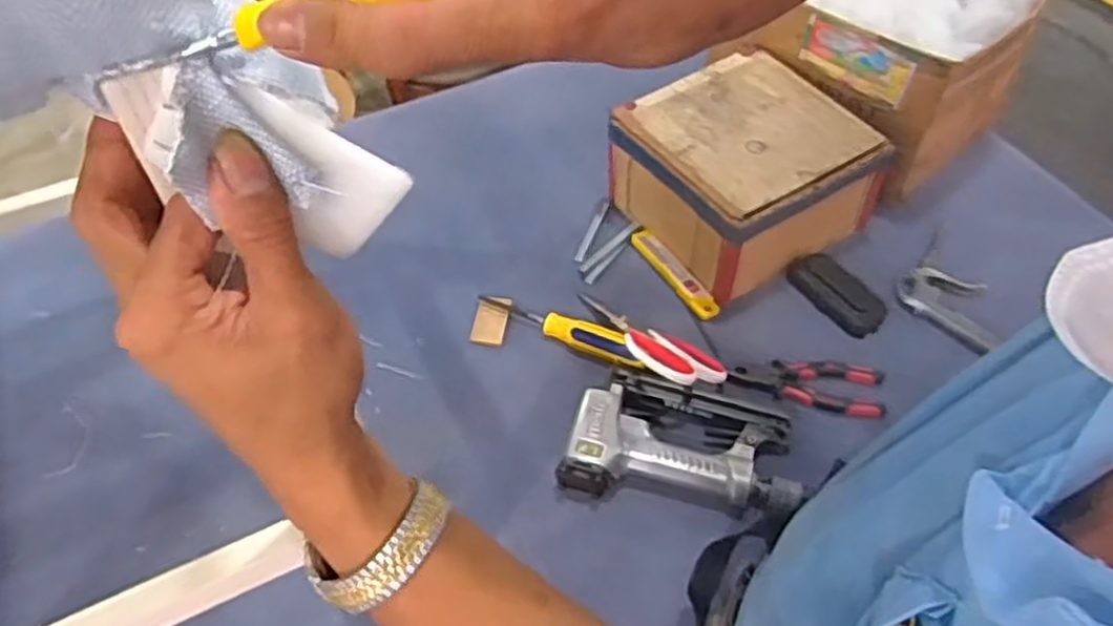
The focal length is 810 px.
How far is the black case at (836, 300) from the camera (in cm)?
87.2
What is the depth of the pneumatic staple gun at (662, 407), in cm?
75.3
